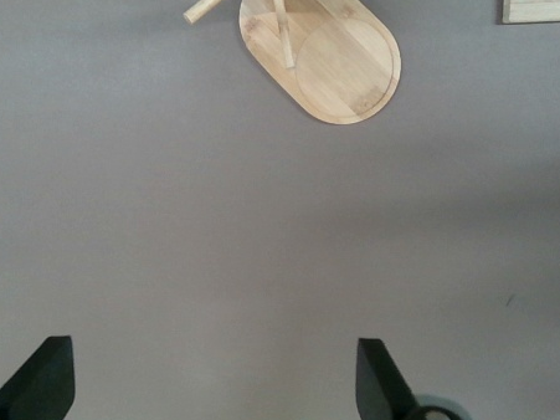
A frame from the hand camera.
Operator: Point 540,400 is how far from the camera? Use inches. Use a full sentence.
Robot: Looking through the camera, point 540,400 is about 28.1 inches away.
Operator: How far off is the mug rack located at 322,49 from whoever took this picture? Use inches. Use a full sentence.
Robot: The camera is separated from the mug rack located at 322,49 by 22.9 inches.
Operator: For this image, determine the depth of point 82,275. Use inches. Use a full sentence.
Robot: In this image, the depth of point 82,275 is roughly 25.7 inches.
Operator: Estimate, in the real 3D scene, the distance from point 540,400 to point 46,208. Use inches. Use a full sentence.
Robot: Point 46,208 lies at a distance from point 540,400 of about 29.0 inches.
